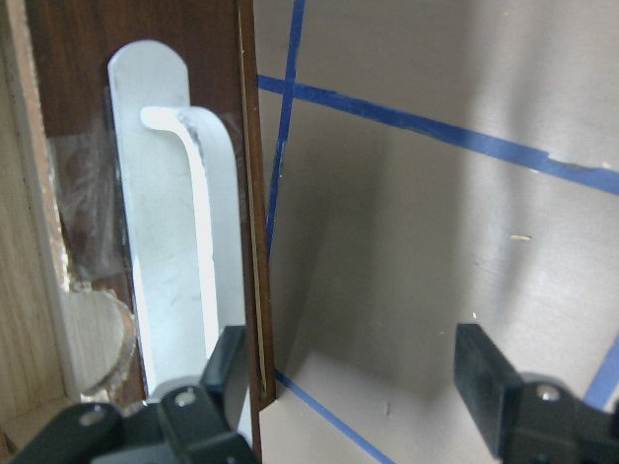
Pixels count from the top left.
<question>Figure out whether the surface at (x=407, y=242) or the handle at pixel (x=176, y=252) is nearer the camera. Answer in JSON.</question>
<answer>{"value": "handle at pixel (x=176, y=252)"}</answer>
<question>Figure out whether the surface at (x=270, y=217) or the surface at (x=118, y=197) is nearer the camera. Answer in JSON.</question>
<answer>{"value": "surface at (x=118, y=197)"}</answer>
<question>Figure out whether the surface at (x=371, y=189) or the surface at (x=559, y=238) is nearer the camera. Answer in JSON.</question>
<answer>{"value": "surface at (x=559, y=238)"}</answer>
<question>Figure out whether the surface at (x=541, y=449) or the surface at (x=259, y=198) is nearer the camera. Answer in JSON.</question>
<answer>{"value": "surface at (x=541, y=449)"}</answer>
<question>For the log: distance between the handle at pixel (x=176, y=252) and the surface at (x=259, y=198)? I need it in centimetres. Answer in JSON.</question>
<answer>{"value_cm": 18.7}</answer>
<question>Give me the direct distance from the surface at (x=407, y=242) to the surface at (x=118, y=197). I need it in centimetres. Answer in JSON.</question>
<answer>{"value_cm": 17.8}</answer>
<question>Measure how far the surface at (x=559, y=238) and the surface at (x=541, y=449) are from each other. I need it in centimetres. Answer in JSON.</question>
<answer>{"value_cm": 16.8}</answer>
